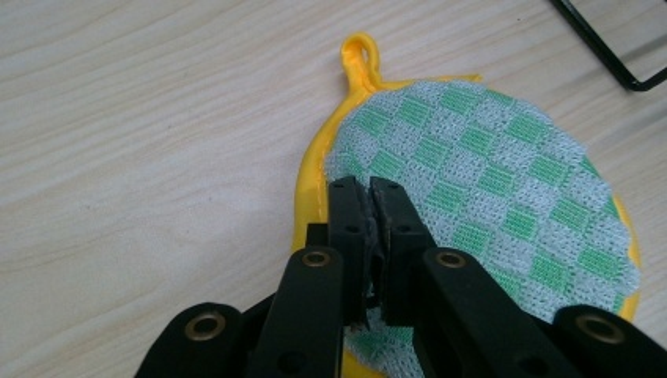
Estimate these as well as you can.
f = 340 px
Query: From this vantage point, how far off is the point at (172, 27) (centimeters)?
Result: 16.9 cm
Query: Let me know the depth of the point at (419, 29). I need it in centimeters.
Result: 16.4 cm
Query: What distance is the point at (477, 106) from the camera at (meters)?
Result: 0.130 m
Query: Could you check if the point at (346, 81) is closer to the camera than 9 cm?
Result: no
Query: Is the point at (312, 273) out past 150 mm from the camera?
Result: no
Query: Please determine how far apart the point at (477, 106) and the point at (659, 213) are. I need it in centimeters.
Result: 8.7 cm
